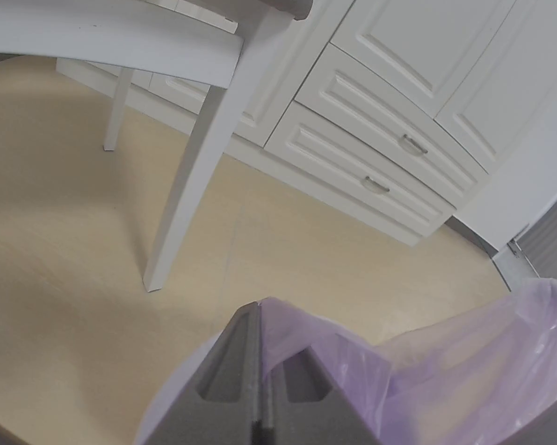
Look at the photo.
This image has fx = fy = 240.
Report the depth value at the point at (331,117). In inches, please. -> Maybe 25.3 inches.
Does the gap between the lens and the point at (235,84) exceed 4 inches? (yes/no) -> Yes
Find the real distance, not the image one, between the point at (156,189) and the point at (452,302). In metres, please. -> My estimate is 1.173 metres.
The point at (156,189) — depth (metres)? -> I'd say 0.505 metres.
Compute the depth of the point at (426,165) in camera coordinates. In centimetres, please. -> 73.1 centimetres from the camera.
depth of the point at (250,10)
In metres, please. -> About 0.129 metres.
